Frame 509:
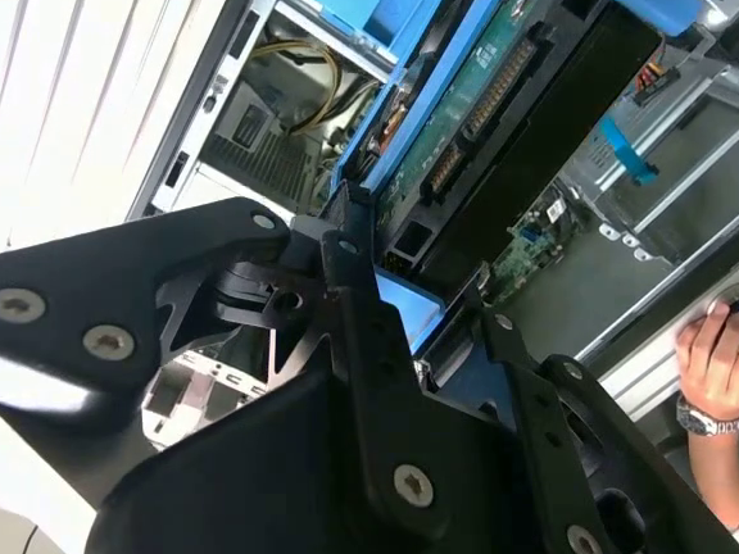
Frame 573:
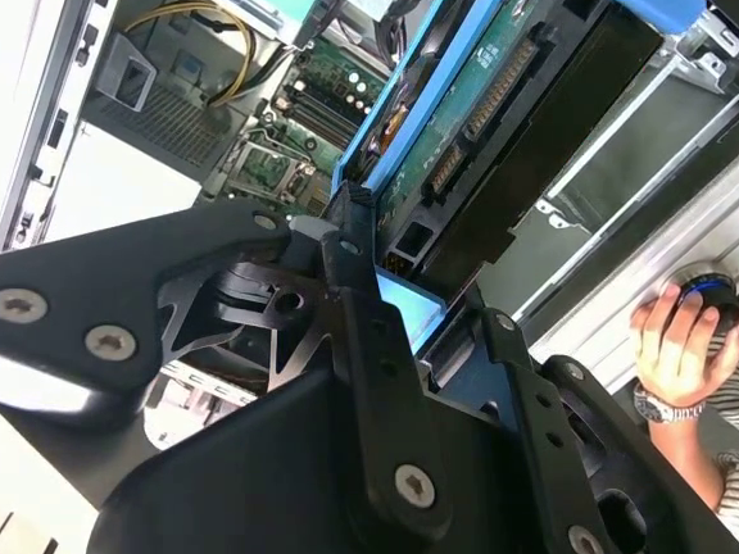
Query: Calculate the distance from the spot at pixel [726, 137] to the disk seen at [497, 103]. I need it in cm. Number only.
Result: 25.8
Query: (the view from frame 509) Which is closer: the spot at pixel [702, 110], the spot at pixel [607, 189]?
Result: spot at pixel [607, 189]
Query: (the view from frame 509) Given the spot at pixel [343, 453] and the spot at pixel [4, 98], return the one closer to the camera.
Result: spot at pixel [343, 453]
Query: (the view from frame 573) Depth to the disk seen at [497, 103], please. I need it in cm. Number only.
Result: 11.3
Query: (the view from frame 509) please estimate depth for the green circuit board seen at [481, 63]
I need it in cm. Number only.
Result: 12.2
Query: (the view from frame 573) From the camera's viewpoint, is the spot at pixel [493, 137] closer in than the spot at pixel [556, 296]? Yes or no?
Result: Yes
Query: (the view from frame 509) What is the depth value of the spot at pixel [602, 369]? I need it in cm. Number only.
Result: 39.3
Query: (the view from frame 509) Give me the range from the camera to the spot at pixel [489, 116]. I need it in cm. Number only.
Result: 11.6
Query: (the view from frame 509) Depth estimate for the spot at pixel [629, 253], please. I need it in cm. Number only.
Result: 41.7
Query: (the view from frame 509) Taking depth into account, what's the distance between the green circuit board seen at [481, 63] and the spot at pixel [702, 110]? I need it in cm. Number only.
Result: 41.4
